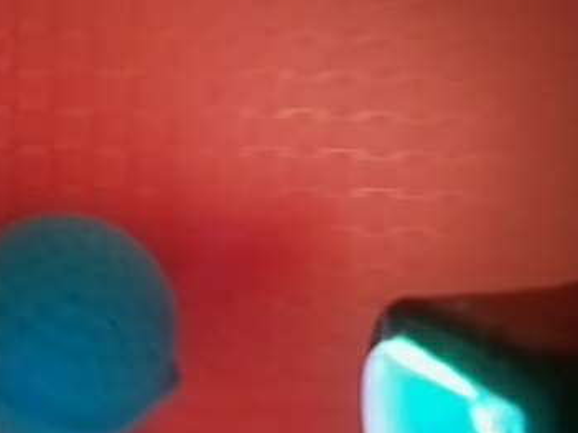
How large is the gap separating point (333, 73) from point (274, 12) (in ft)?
0.059

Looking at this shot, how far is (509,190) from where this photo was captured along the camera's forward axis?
12.9 centimetres

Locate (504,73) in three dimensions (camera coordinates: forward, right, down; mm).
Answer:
(127, 47, -31)

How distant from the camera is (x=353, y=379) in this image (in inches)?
4.89

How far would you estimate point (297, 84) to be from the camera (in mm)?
117

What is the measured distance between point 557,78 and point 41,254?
11.6cm

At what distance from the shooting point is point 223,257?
11.5 centimetres

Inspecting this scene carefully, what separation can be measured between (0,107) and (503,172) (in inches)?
4.30

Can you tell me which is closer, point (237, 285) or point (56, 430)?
point (56, 430)

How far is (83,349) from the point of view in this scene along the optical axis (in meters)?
0.075

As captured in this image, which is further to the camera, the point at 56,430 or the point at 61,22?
the point at 61,22

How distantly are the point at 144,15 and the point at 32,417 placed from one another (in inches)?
3.12

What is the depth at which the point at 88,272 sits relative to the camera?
0.078m

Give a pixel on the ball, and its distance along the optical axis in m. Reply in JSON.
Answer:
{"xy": [63, 335], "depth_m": 0.074}

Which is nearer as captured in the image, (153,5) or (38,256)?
(38,256)

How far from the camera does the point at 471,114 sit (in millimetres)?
126

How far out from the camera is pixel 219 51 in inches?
4.42

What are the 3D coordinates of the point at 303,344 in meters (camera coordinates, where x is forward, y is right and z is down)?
(0.121, 0.003, 0.028)
